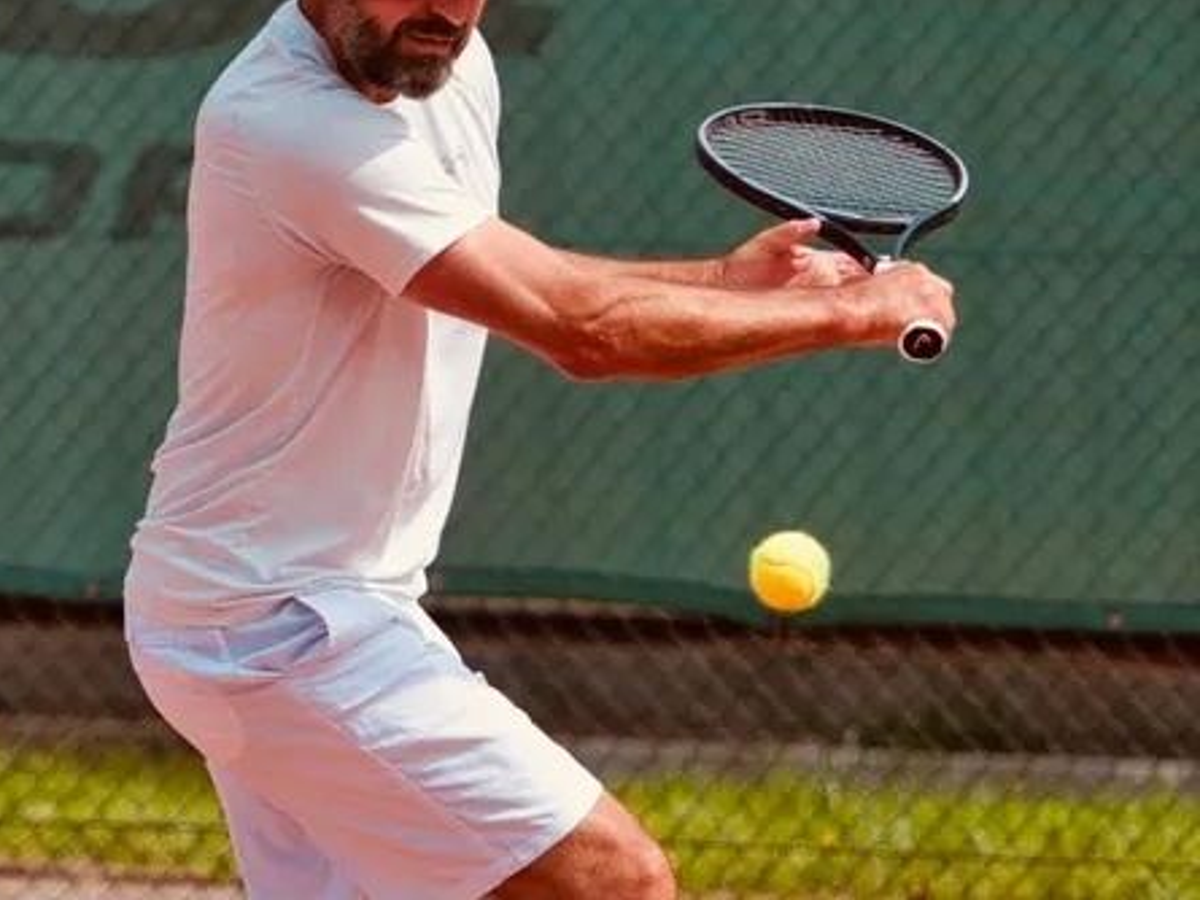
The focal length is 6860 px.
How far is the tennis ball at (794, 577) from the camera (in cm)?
1062.5
